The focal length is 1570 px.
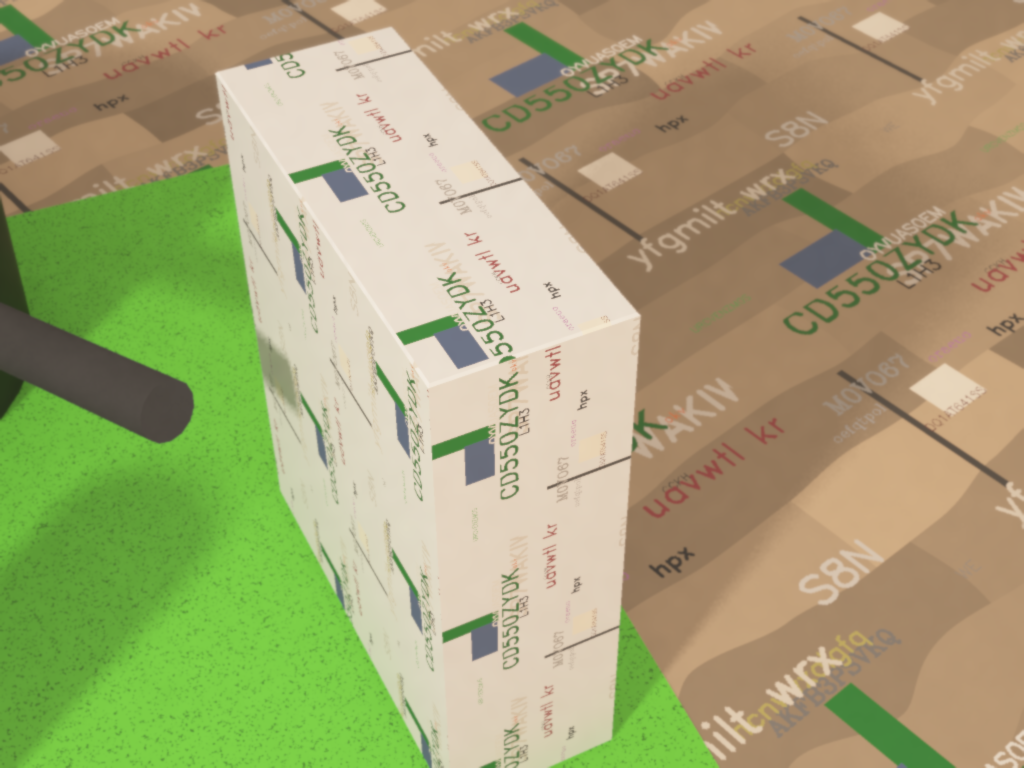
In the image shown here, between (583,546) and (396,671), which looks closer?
(583,546)

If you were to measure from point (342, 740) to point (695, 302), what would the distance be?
288mm

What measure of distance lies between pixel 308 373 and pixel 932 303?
345 millimetres

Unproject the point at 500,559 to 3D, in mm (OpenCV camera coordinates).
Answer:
(-3, 53, 472)

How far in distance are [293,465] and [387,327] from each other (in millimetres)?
201

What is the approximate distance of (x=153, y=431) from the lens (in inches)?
19.78

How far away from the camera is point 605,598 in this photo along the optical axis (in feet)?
1.678

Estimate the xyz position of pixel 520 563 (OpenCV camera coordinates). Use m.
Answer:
(0.003, 0.055, 0.478)

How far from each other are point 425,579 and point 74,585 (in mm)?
209

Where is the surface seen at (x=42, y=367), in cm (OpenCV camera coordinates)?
(-15.7, -0.6, 52.6)

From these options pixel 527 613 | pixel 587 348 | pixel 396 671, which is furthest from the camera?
pixel 396 671

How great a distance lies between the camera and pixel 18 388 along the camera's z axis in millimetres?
705

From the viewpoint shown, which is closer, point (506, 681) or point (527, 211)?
point (527, 211)

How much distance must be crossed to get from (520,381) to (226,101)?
6.45 inches

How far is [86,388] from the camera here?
1.681 ft

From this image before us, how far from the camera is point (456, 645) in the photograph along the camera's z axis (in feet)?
1.606

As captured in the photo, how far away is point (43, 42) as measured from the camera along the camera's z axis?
3.033 ft

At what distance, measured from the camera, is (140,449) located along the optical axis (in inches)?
26.80

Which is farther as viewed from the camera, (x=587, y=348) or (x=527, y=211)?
(x=527, y=211)

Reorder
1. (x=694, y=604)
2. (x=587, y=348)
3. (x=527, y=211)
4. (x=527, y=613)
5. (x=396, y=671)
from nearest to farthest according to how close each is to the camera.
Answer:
(x=587, y=348)
(x=527, y=211)
(x=527, y=613)
(x=396, y=671)
(x=694, y=604)

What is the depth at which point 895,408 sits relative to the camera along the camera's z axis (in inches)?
27.47

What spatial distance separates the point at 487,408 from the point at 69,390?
0.550 ft

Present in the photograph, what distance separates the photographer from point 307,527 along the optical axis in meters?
0.632
